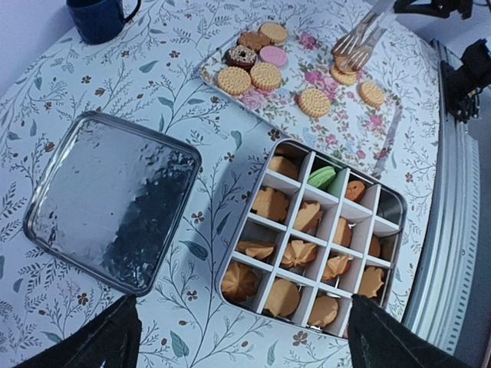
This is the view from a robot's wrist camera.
<question>Tap the square shiny metal lid on its right side, camera view. Does the square shiny metal lid end up farther or closer, relative to the cookie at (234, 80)?</question>
<answer>Farther</answer>
<question>Starting above the cookie, does the gripper need to move left in the image to reach the dark blue mug?</question>
<answer>Yes</answer>
<question>If the gripper slid straight sideways into the square shiny metal lid, which side of the square shiny metal lid, as the camera sees it, would take the hit, right or left?</question>
<answer>Right</answer>
<question>If detections are sorted by top-left-origin y in descending order, which comes first, the square shiny metal lid or the dark blue mug?</question>
<answer>The square shiny metal lid</answer>
<question>If you kept only the pixel columns with index below width / 2, would the dark blue mug still be visible?</question>
<answer>Yes</answer>
